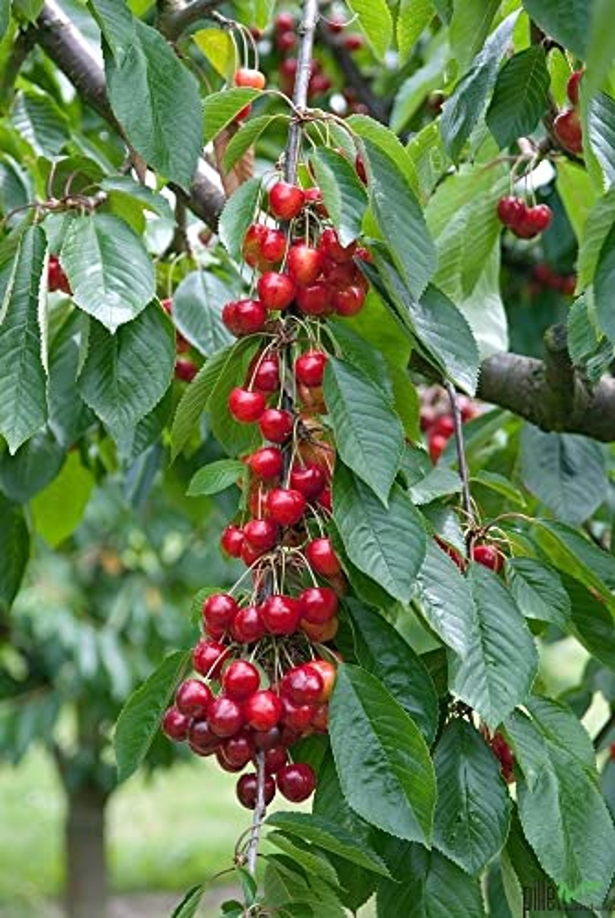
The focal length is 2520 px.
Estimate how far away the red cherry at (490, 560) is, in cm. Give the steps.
Opposite edges: (473, 548), (503, 564)
Real size ≈ 2.2 cm
Size in the image = sqrt((503 - 473)^2 + (564 - 548)^2) = 34 px
Depth = focal length * real size / size in the image = 2520 * 2.2 / 34 = 163.1 cm
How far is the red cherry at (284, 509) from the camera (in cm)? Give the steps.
Opposite edges: (266, 507), (305, 507)
Real size ≈ 2.3 cm
Size in the image = 305 - 266 = 39 px
Depth = focal length * real size / size in the image = 2520 * 2.3 / 39 = 148.6 cm
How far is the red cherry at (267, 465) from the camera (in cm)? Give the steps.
Opposite edges: (247, 462), (283, 462)
Real size ≈ 2.2 cm
Size in the image = 283 - 247 = 36 px
Depth = focal length * real size / size in the image = 2520 * 2.2 / 36 = 154.0 cm
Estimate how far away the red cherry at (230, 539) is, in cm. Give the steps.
Opposite edges: (232, 524), (232, 558)
Real size ≈ 2.0 cm
Size in the image = 558 - 524 = 34 px
Depth = focal length * real size / size in the image = 2520 * 2.0 / 34 = 148.2 cm
